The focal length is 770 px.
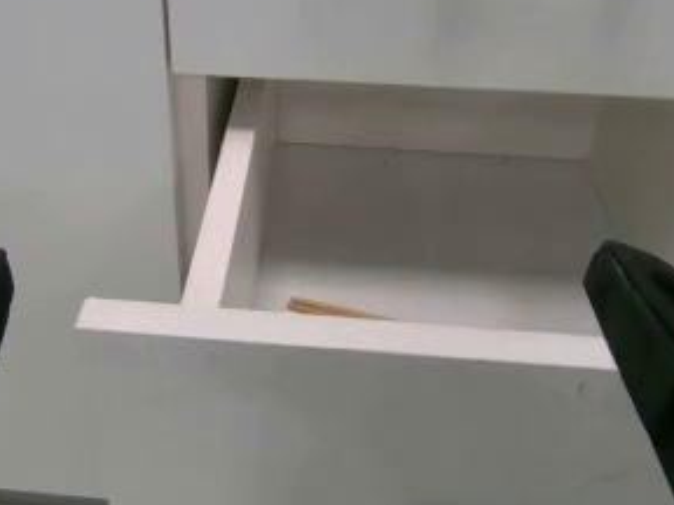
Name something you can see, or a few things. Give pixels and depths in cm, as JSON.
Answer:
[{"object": "open drawer", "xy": [441, 344], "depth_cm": 25.7}]

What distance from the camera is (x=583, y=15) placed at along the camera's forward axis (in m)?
0.41

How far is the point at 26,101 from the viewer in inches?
16.86

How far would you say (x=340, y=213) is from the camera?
24.12 inches

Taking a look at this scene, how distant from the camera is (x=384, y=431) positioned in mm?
276

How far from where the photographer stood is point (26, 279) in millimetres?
499

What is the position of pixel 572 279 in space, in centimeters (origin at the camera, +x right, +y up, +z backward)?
(16.7, -2.1, -57.8)

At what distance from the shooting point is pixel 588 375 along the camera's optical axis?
0.26 m

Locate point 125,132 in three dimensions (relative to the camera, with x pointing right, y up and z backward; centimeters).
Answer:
(-12.3, 6.9, -44.0)

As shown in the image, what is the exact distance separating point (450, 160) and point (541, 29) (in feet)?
0.86

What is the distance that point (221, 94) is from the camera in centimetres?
46.4

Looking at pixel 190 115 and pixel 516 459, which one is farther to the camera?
pixel 190 115

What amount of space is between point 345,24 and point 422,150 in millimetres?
281

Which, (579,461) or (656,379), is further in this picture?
(579,461)

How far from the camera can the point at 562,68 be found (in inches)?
16.88

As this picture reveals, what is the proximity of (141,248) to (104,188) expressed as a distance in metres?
0.05

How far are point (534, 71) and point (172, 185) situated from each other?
21.1 cm

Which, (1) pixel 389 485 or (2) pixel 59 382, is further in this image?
(2) pixel 59 382
